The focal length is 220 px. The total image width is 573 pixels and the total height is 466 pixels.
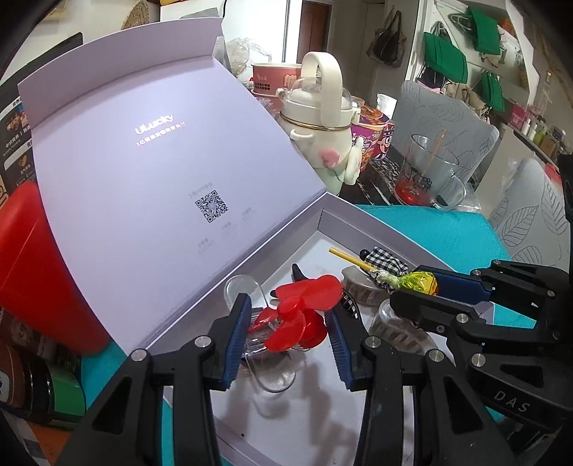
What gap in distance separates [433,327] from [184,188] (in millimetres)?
175

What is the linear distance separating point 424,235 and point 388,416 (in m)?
0.270

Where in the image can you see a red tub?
[32,272]

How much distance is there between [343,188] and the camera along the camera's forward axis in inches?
13.09

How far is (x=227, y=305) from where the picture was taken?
0.148 m

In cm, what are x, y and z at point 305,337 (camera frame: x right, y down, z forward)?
(1.0, 4.8, 10.3)

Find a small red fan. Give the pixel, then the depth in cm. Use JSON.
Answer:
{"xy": [299, 315], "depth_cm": 10.1}

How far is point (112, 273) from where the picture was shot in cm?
10.4

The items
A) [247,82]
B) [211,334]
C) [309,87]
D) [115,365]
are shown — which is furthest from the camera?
[247,82]

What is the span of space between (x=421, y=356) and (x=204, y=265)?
13.2 centimetres

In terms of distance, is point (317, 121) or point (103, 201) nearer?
point (103, 201)

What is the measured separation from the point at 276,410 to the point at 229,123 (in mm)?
240

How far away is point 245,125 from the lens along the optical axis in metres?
0.178

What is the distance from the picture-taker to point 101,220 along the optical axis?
105 mm

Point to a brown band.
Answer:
[360, 290]

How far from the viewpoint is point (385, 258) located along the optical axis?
6.81 inches

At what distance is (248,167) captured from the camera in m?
0.169

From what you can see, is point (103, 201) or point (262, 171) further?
point (262, 171)

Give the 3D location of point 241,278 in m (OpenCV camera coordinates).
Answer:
(-0.032, 0.026, 0.155)

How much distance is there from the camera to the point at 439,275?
0.374 feet
